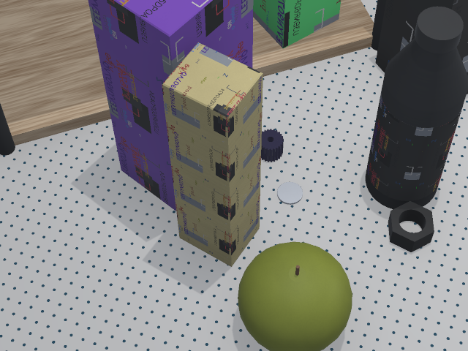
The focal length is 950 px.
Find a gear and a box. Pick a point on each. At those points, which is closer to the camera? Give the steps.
Gear: at (271, 145), depth ~ 77.3 cm
Box: at (215, 151), depth ~ 61.1 cm
Comparison: 61.1 < 77.3
Closer to the camera: box
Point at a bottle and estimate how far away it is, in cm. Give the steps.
Position in the image: (418, 112)
Edge pixels: (380, 100), (459, 116)
Size in the image = sqrt((459 - 380)**2 + (116 - 100)**2) = 81 px
Actual size ~ 5.7 cm
Depth = focal length * actual size / size in the image = 950 * 5.7 / 81 = 66.9 cm
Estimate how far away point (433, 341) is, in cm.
69.5
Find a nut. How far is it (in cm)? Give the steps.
Position in the image: (415, 216)
Edge pixels: (389, 216), (432, 236)
Size in the image = sqrt((432 - 389)**2 + (236 - 216)**2) = 47 px
Actual size ~ 3.6 cm
Depth = focal length * actual size / size in the image = 950 * 3.6 / 47 = 72.8 cm
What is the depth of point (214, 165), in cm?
62.6
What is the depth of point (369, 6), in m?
0.88
